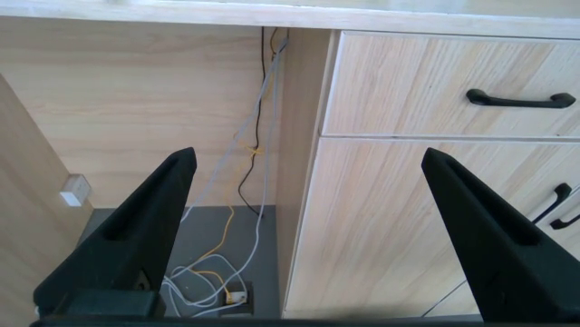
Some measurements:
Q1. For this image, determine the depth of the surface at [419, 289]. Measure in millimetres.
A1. 796 mm.

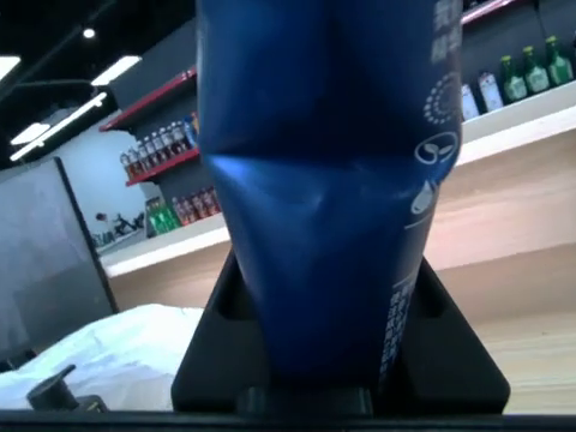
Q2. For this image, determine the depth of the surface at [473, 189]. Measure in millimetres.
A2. 448 mm.

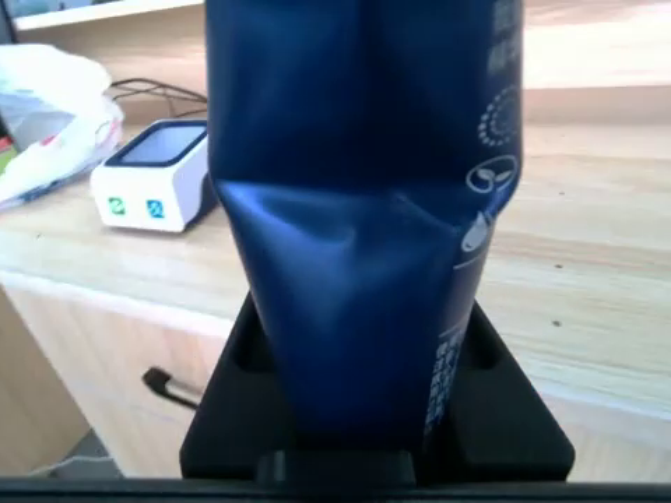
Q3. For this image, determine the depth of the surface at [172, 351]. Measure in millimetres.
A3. 311 mm.

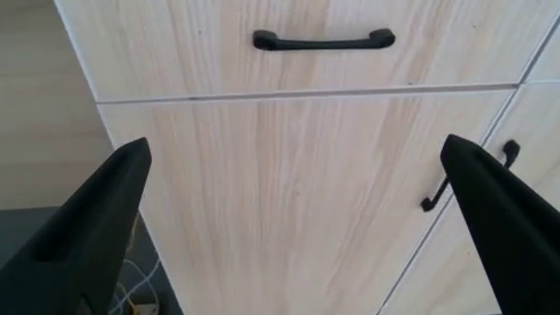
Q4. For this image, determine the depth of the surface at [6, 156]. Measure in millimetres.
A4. 999 mm.

